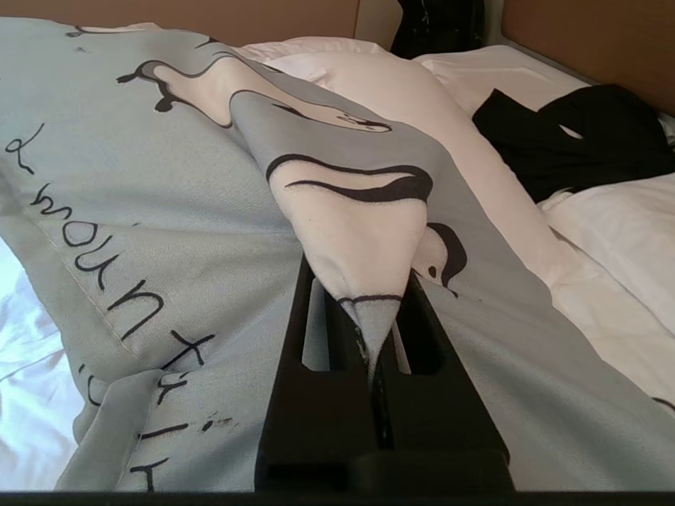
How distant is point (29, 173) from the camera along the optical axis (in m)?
0.154

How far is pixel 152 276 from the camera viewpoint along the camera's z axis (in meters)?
0.121

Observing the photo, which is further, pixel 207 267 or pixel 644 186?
pixel 644 186

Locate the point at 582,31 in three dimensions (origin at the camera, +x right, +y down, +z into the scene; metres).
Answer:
(0.725, -0.658, 1.367)

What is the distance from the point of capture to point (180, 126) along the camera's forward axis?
143 millimetres

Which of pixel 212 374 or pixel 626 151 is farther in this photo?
pixel 626 151

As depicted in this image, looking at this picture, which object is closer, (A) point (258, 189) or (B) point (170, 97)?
(A) point (258, 189)

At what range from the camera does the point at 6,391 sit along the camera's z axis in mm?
645

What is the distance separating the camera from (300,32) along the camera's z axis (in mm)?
2156

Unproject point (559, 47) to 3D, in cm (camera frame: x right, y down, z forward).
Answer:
(70.6, -65.6, 146.5)

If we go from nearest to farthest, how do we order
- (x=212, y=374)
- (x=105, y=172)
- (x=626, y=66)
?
(x=212, y=374) → (x=105, y=172) → (x=626, y=66)

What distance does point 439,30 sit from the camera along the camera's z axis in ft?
5.874

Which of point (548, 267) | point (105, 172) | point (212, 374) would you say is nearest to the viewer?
point (212, 374)

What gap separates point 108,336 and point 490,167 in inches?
33.61

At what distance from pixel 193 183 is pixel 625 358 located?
78.1cm

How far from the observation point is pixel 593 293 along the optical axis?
83.6 cm

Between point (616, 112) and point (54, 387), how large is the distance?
1.372 metres

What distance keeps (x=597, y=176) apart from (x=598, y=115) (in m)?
0.265

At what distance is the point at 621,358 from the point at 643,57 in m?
0.896

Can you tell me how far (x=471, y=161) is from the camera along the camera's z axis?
0.864m

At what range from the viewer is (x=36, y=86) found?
175mm

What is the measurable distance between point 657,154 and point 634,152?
0.187 feet

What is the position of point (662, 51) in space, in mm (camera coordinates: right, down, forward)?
(804, -500, 1147)
